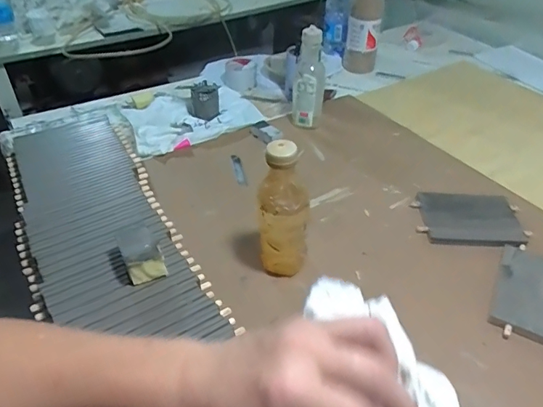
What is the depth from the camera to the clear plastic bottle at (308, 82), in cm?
92.7
